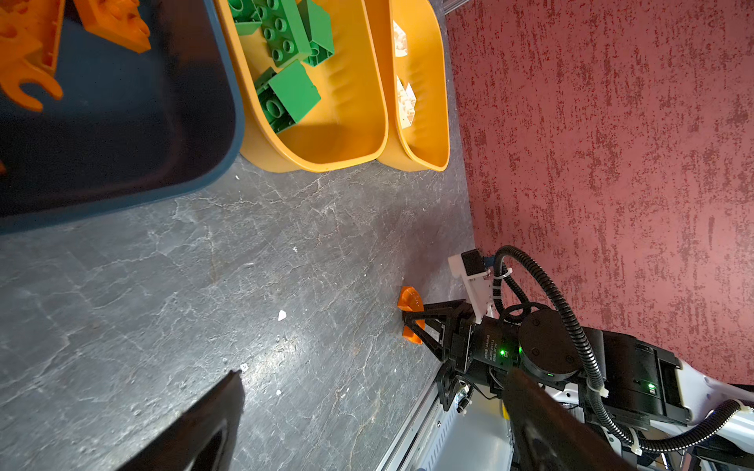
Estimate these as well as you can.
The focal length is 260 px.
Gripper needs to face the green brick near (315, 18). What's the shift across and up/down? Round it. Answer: Move 6 cm to the left and 15 cm up to align with the green brick near (315, 18).
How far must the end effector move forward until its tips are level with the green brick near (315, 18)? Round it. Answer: About 26 cm along the axis.
